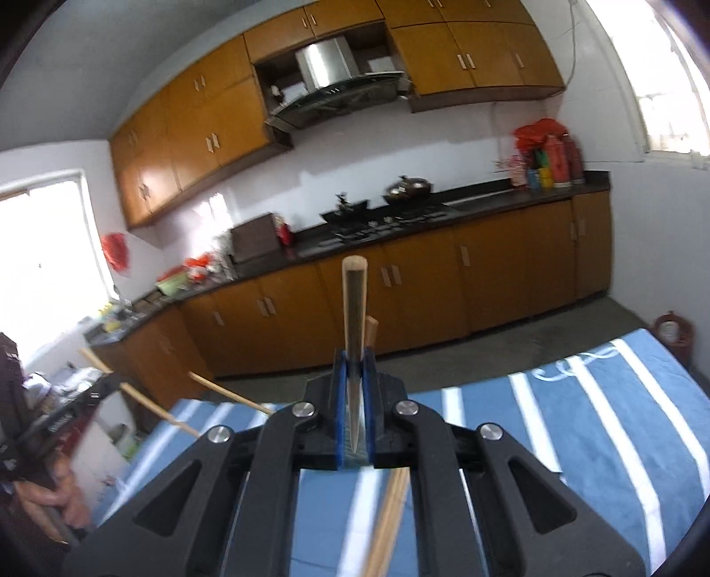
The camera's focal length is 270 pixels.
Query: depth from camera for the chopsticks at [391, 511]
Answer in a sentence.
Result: In camera coordinates, the chopsticks at [391, 511] have a depth of 0.9 ft.
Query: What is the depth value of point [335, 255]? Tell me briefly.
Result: Point [335, 255] appears at a camera distance of 4.7 ft.
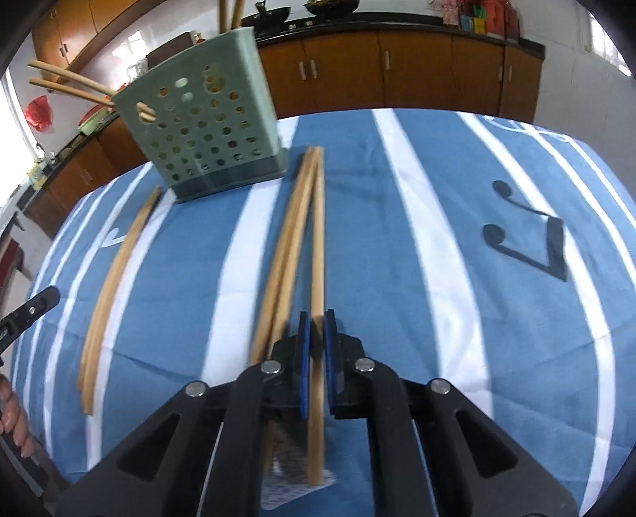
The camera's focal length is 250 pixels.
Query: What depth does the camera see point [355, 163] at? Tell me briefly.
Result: Along the camera's viewing axis, point [355, 163] is 0.7 ft out.
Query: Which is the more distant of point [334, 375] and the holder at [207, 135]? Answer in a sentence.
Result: Of point [334, 375] and the holder at [207, 135], the one with the larger depth is the holder at [207, 135].
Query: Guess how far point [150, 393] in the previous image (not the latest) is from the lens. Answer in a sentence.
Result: The camera is separated from point [150, 393] in the previous image (not the latest) by 4.2 ft.
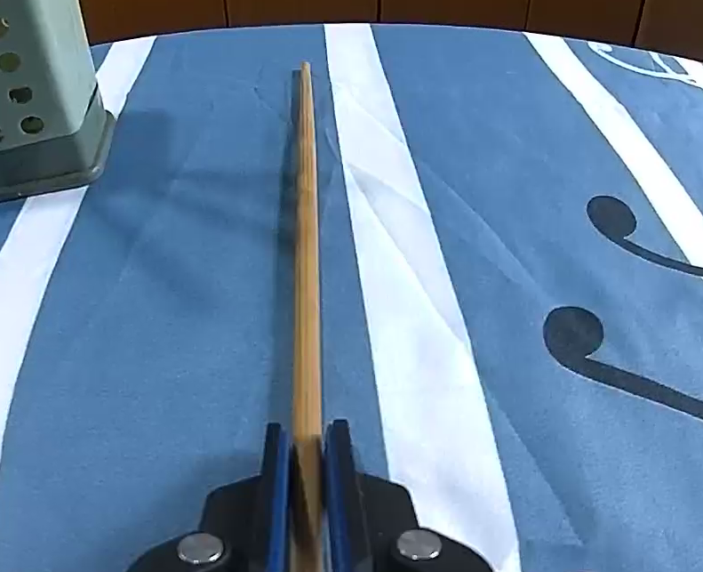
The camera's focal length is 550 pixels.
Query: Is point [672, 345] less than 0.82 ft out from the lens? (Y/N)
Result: Y.
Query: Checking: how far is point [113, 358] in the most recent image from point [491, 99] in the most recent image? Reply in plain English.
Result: Straight-line distance, point [113, 358] in the most recent image to point [491, 99] in the most recent image: 0.7 ft.
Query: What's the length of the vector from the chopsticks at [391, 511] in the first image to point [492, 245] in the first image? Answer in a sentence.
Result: The vector from the chopsticks at [391, 511] in the first image to point [492, 245] in the first image has a length of 4.5 ft.
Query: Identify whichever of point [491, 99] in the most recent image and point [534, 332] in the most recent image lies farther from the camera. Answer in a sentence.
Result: Between point [491, 99] in the most recent image and point [534, 332] in the most recent image, the more distant from the lens is point [491, 99] in the most recent image.
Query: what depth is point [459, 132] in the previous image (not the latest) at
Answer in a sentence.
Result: The depth of point [459, 132] in the previous image (not the latest) is 0.8 ft.
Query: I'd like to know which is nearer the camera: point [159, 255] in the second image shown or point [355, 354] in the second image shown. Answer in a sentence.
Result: Looking at point [159, 255] in the second image shown and point [355, 354] in the second image shown, what sits nearer the lens is point [355, 354] in the second image shown.
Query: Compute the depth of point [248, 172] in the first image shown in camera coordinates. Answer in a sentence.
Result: The z-distance from the camera to point [248, 172] in the first image shown is 6.2 ft.
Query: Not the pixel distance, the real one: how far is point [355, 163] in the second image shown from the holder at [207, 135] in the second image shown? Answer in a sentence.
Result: The segment joining point [355, 163] in the second image shown and the holder at [207, 135] in the second image shown has a length of 0.5 ft.
